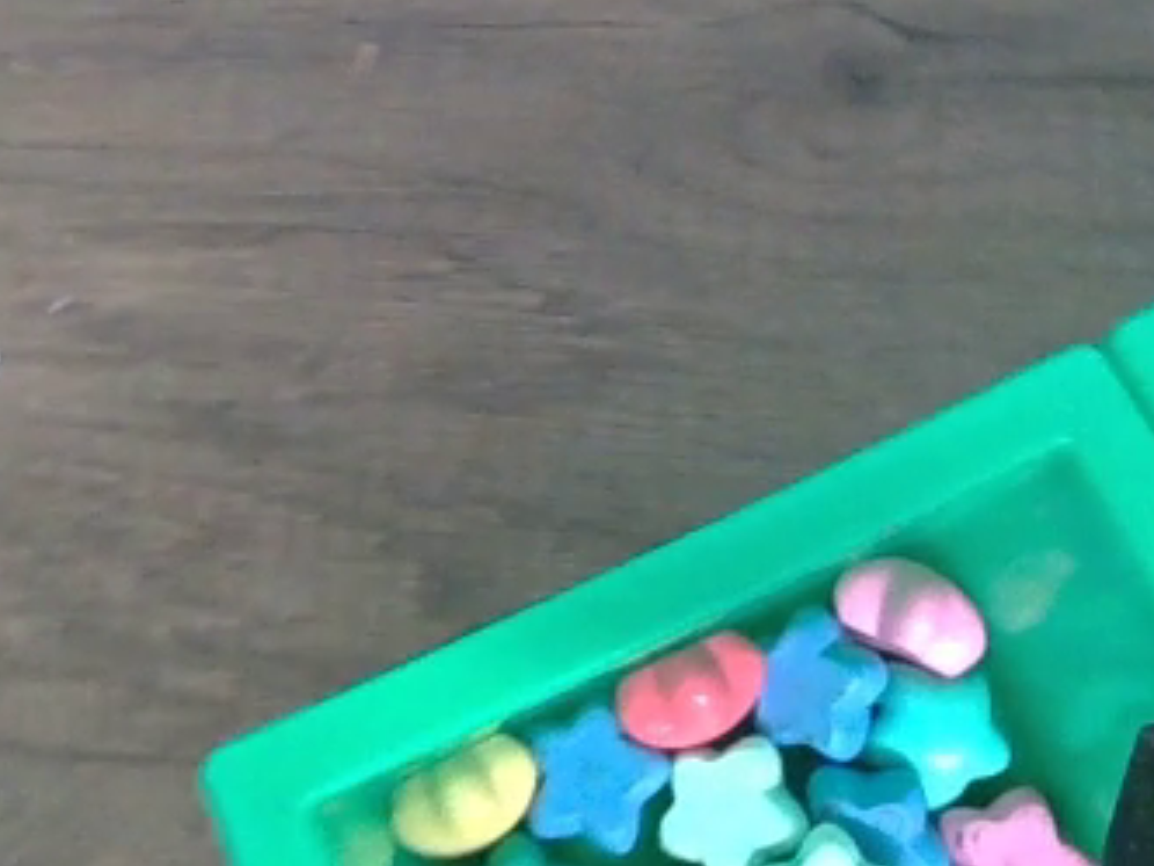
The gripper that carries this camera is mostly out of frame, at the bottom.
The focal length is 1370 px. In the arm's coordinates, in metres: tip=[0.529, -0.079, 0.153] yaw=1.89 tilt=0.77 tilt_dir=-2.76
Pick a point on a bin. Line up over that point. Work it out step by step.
Bin: at (498, 707)
Going straight down, the gripper lands at: (530, 811)
Offset right in the picture ~ -0.003 m
Offset up in the picture ~ 0.011 m
Picture right, in the arm's axes = (cos(yaw), sin(yaw)) = (cos(1.89), sin(1.89)) = (-0.314, 0.949)
Picture up, in the arm's axes = (-sin(yaw), cos(yaw)) = (-0.949, -0.314)
Move = offset right * picture right + offset up * picture up = -0.003 * (-0.314, 0.949) + 0.011 * (-0.949, -0.314) = (-0.009, -0.006) m
Target = tip + move = (0.529, -0.079) + (-0.009, -0.006) = (0.520, -0.085) m
Length of the move = sqrt((-0.009)**2 + (-0.006)**2) = 0.011 m
Lined up before the move (within 0.02 m)? 0.011 < 0.02, so yes
